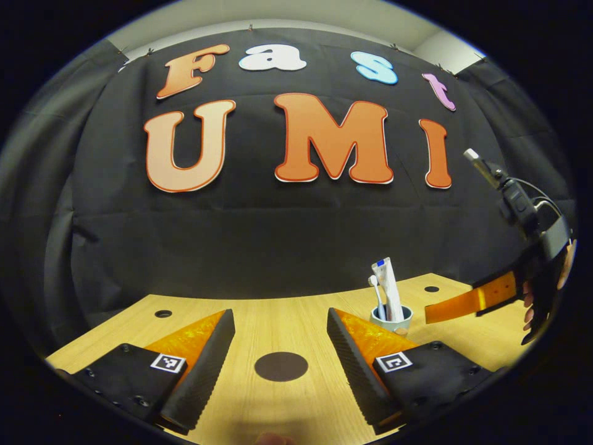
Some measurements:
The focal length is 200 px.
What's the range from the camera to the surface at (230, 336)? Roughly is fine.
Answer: 12 cm.
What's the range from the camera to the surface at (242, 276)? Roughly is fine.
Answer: 58 cm.
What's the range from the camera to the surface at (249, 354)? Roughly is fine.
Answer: 32 cm.
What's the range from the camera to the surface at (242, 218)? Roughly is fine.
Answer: 55 cm.
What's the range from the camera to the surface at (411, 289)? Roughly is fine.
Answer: 60 cm.
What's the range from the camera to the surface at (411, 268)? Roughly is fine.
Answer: 67 cm.
